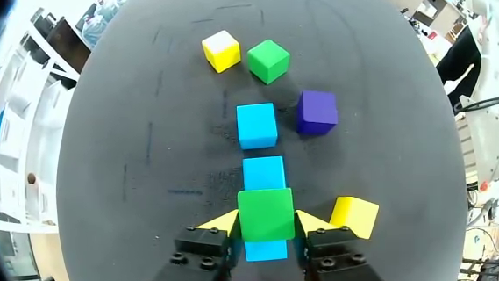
Cutting a taut straight cable from the camera to each object, which object, the green cube located at column 265, row 209 or the yellow cube located at column 222, row 51, gets the longer cable? The yellow cube.
If the yellow cube located at column 222, row 51 is dragged toward the purple cube located at column 317, row 114, which side of the yellow cube located at column 222, row 51 trails, right or left? Left.
